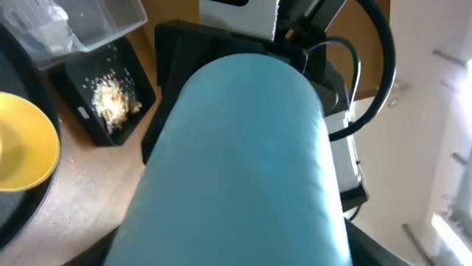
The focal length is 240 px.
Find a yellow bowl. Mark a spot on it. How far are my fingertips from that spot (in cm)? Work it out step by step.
Where the fingertips would meet: pixel (234, 218), depth: about 9.5 cm
Yellow bowl: pixel (28, 135), depth: about 33.4 cm
Forward = object depth - fingertip depth = 33.4 - 9.5 = 23.9 cm
Right of the fingertips: about -29.3 cm
Down from the fingertips: about -3.1 cm
Distance = sqrt(forward^2 + right^2 + down^2) = sqrt(23.9^2 + (-29.3)^2 + (-3.1)^2) = 37.9 cm
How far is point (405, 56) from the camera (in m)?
2.461
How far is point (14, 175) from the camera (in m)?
0.310
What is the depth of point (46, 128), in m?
0.337
